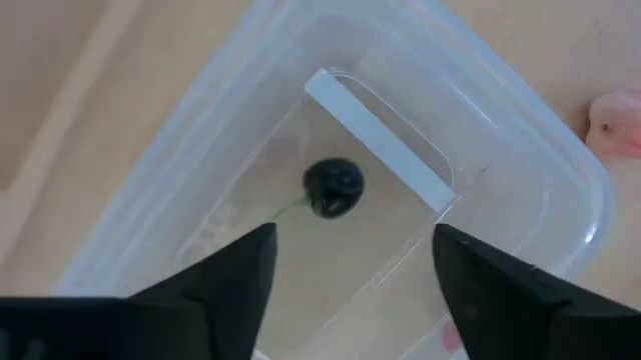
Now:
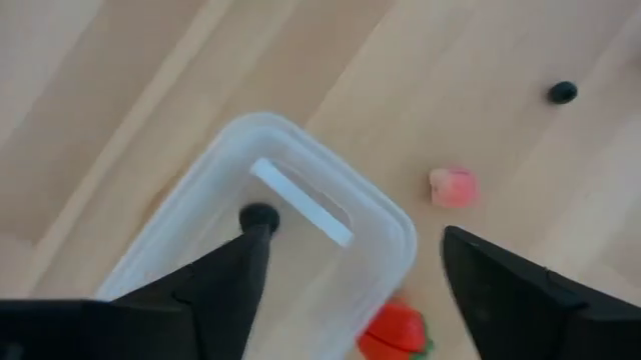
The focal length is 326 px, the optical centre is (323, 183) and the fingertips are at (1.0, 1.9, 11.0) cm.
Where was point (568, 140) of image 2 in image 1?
out of view
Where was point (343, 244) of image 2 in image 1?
[438, 208]
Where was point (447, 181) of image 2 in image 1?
[635, 113]
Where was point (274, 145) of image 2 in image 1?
[347, 42]
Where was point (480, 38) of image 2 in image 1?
out of view
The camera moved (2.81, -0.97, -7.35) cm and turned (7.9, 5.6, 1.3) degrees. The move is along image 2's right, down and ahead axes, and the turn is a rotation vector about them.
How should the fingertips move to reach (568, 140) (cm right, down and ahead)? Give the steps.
Same point in image 1: out of view, so can't triangulate
Depth ≈ 23.6 cm
Right of the camera ≈ 18.0 cm
Down from the camera ≈ -3.2 cm
From the fingertips = (right, down, depth) - fingertips = (18.0, -3.2, 23.6) - (1.0, 1.9, 11.0) = (17.0, -5.1, 12.6) cm
Between the fingers? no
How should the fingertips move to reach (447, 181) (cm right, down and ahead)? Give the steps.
Same point in image 1: (635, 113)
Lens distortion: small
Without the rotation = (635, 113) rotated by (-7.9, -5.6, -1.3) degrees = (573, 157)
Disparity in x = 573 - 447 = 126 px
Pixels from centre = 573 - 323 = 250 px
Depth = (focal length × move right - pixels from centre × move ahead) / disparity = (326 × 2.81 - 250 × (-7.35)) / 126 = (916.06 - (-1837.5)) / 126 = 2753.56 / 126 = 21.9 cm
Right of the camera = (x - centre x) × depth / focal length = (447 - 323) × 21.9 / 326 = 8.3 cm
Down from the camera = (y - centre y) × depth / focal length = (181 - 183) × 21.9 / 326 = -0.1 cm
From the fingertips = (right, down, depth) - fingertips = (8.3, -0.1, 21.9) - (1.0, 1.9, 11.0) = (7.3, -2.0, 10.9) cm
Between the fingers? no
